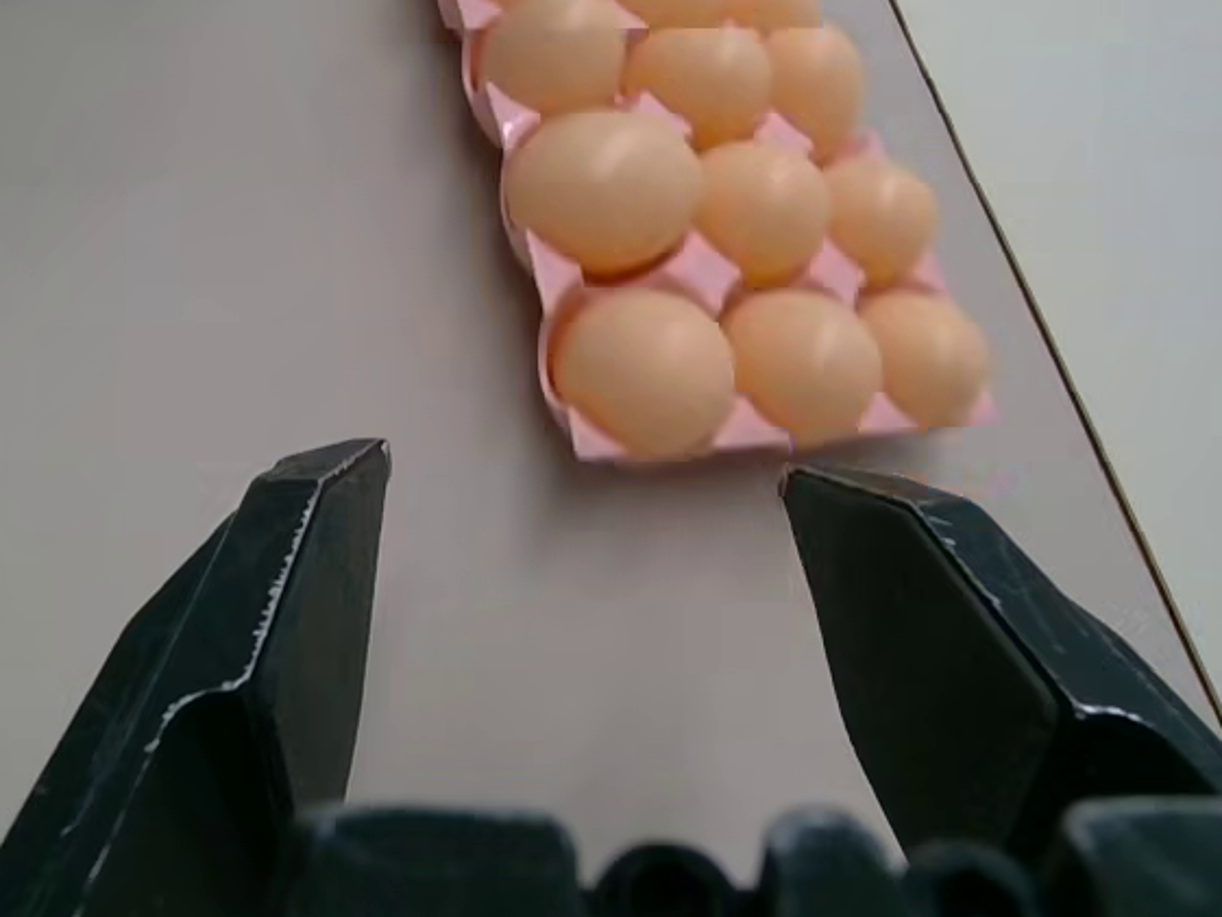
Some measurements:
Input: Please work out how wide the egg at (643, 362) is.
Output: approximately 4.2 centimeters
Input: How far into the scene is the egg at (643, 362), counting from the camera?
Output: approximately 19.1 centimeters
